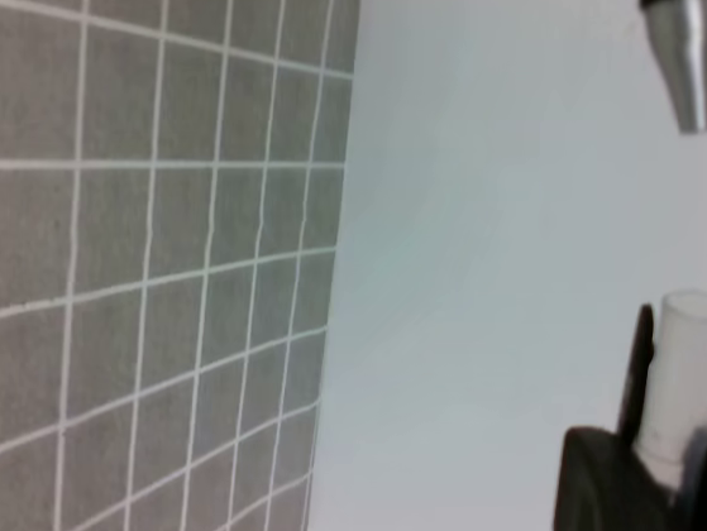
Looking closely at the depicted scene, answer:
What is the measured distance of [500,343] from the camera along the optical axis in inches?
17.66

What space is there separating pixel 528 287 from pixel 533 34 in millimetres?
139

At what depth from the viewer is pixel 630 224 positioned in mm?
410

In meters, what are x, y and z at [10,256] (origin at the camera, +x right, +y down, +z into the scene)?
(-0.137, -0.004, 0.309)

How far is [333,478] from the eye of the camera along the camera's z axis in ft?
1.785

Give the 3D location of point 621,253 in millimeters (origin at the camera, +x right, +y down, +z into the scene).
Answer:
(142, -6, 412)

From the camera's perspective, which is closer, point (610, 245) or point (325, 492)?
point (610, 245)

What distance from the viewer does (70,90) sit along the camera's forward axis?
1.013 feet

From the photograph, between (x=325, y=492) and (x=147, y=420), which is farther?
(x=325, y=492)

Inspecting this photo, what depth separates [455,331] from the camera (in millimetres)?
464

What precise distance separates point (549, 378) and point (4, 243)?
292 millimetres

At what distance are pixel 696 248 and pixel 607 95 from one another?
92 millimetres

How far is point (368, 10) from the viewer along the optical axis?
1.497 feet

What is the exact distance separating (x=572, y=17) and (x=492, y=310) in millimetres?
166

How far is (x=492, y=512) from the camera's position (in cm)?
47.8

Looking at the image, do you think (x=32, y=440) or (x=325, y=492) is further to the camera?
(x=325, y=492)

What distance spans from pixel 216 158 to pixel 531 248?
0.592 ft

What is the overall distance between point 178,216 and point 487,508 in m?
0.264

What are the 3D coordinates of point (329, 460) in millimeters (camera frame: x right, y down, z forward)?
(-17, 139, 544)

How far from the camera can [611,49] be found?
41.7cm

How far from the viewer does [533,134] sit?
0.431 m
